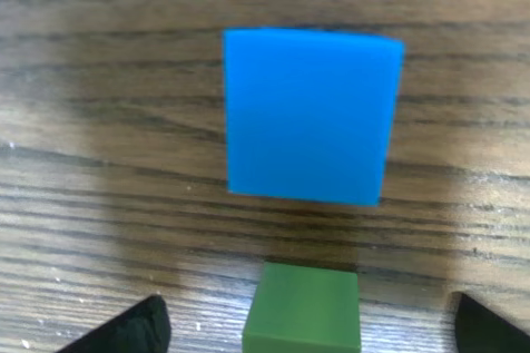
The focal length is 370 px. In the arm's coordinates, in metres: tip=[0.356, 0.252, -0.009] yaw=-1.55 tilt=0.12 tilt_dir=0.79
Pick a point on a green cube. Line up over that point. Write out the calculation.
Green cube: at (303, 327)
Where the gripper would land: (303, 316)
Offset right in the image ≈ 0.001 m
Offset up in the image ≈ 0.010 m, ignoring height (the point only appears below the landing spot because of the viewpoint)
Image right, in the arm's axes = (cos(yaw), sin(yaw)) = (cos(-1.55), sin(-1.55)) = (0.021, -1.000)
Image up, in the arm's axes = (-sin(yaw), cos(yaw)) = (1.000, 0.021)
Move = offset right × image right + offset up × image up = 0.001 × (0.021, -1.000) + 0.010 × (1.000, 0.021) = (0.010, -0.001) m
Target = tip + move = (0.356, 0.252) + (0.010, -0.001) = (0.366, 0.251) m
Distance to move = √(0.010² + (-0.001)²) = 0.010 m
Already lined up (within 0.02 m)? 0.010 < 0.02, so yes
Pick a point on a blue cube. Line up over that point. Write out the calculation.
Blue cube: at (313, 117)
Where the gripper would land: (303, 316)
Offset right in the image ≈ 0.003 m
Offset up in the image ≈ 0.057 m
Image right, in the arm's axes = (cos(yaw), sin(yaw)) = (cos(-1.55), sin(-1.55)) = (0.021, -1.000)
Image up, in the arm's axes = (-sin(yaw), cos(yaw)) = (1.000, 0.021)
Move = offset right × image right + offset up × image up = 0.003 × (0.021, -1.000) + 0.057 × (1.000, 0.021) = (0.057, -0.002) m
Target = tip + move = (0.356, 0.252) + (0.057, -0.002) = (0.413, 0.250) m
Distance to move = √(0.057² + (-0.002)²) = 0.057 m
Already lined up (within 0.02 m)? 0.057 ≥ 0.02, so no
